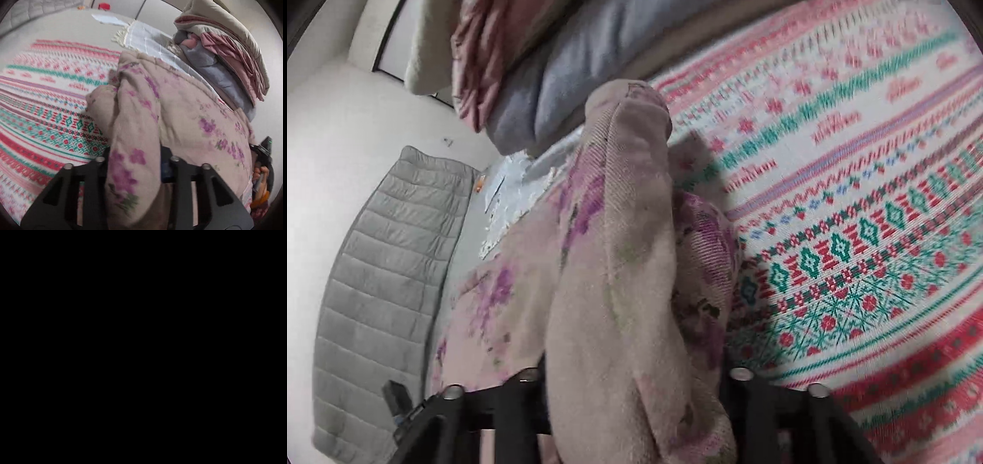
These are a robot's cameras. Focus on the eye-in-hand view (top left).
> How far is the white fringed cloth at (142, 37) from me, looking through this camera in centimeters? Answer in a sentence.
The picture puts the white fringed cloth at (142, 37) at a depth of 45.9 cm.
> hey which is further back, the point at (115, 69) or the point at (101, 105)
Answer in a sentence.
Looking at the point at (115, 69) and the point at (101, 105), the one further back is the point at (115, 69).
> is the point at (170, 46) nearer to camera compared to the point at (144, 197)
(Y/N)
N
